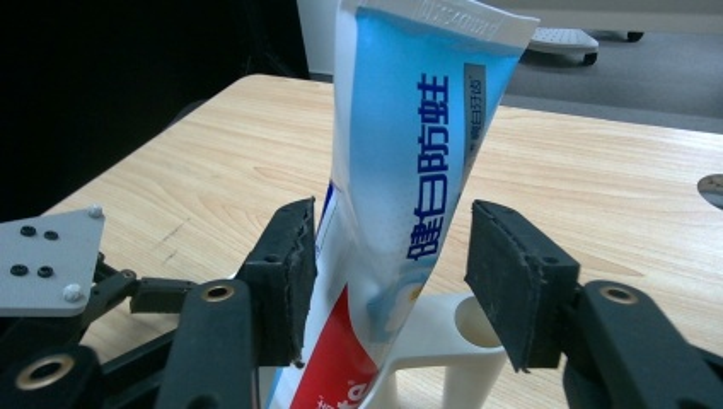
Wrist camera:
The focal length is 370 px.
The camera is 22 cm above the table.
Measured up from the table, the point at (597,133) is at 0 cm.
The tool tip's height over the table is 13 cm.
